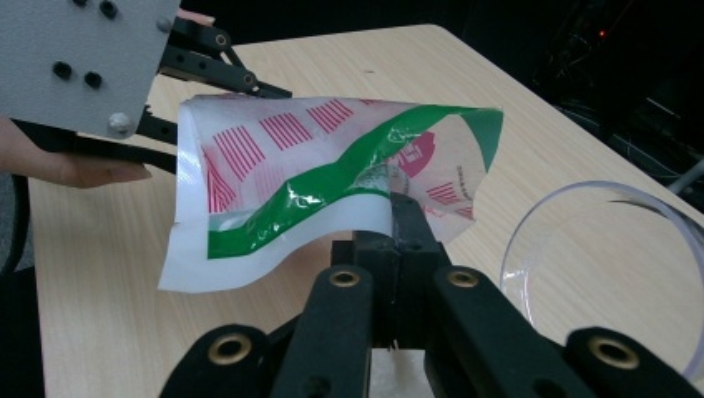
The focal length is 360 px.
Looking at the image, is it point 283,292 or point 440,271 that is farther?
point 283,292

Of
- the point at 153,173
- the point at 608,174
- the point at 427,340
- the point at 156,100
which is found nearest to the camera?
the point at 427,340

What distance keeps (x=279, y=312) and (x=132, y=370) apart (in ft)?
0.308

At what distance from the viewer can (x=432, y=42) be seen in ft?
1.917

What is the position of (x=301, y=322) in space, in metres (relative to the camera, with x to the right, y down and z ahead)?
(-0.008, 0.021, 0.060)

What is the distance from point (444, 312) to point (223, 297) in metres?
0.223

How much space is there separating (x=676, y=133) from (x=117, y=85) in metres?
2.171

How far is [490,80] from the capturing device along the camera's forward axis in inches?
20.92

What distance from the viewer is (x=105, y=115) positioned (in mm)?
106

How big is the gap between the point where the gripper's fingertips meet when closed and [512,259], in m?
0.085

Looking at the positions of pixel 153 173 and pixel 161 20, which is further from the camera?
pixel 153 173

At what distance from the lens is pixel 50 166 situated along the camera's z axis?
161 mm

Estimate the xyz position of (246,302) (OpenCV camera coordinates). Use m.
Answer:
(-0.074, 0.074, 0.256)

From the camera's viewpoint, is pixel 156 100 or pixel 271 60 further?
pixel 271 60

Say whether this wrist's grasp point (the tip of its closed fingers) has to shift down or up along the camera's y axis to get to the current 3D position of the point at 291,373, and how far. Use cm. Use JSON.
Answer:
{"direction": "down", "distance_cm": 1.8}

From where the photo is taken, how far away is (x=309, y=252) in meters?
0.290

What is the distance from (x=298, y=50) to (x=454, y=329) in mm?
500

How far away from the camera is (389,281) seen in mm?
82

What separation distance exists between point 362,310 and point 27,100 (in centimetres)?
10.4

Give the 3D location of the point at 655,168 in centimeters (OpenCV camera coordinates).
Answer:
(130.7, -13.0, 154.1)

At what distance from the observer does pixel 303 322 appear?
0.197 ft

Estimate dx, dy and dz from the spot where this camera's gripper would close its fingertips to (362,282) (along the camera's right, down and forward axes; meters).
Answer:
(-0.007, 0.010, -0.041)

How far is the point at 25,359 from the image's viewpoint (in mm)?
261

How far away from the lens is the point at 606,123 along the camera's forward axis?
1.468m

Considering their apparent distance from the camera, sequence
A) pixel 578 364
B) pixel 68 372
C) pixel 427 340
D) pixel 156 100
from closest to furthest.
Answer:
pixel 578 364 → pixel 427 340 → pixel 68 372 → pixel 156 100

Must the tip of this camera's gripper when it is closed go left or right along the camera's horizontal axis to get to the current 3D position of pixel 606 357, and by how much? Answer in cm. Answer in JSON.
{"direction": "right", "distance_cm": 3.0}

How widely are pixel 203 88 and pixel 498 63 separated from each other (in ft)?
4.642
